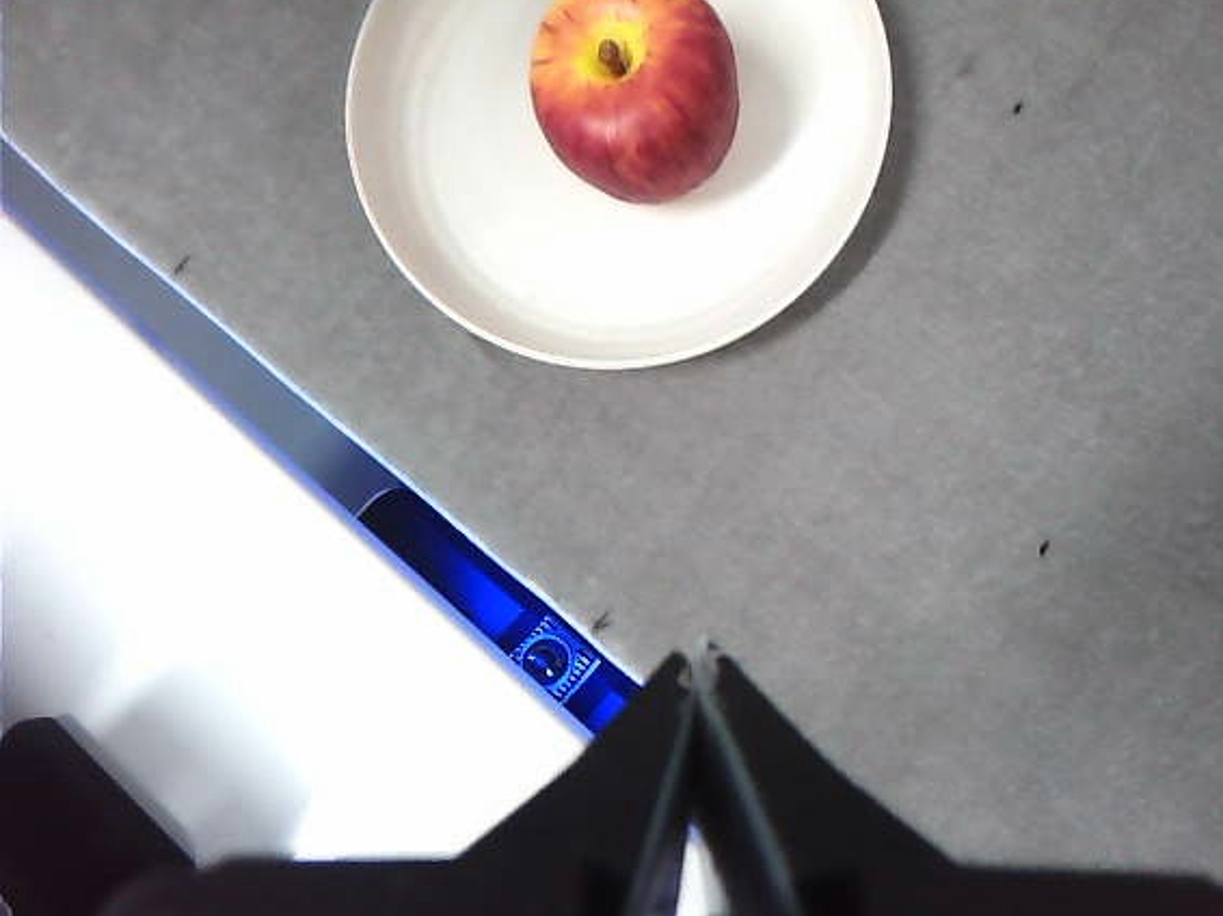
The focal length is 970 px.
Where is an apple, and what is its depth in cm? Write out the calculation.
Pixel: (632, 72)
Endpoints: (530, 86), (735, 86)
Span in the image = 735 - 530 = 205 px
Physical span ≈ 6.8 cm
Depth = focal length * physical span / span in the image = 970 * 6.8 / 205 = 32.2 cm
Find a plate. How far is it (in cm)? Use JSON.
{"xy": [565, 273], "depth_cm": 37.2}
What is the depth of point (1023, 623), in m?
0.347
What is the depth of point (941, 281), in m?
0.364
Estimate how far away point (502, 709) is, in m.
0.349
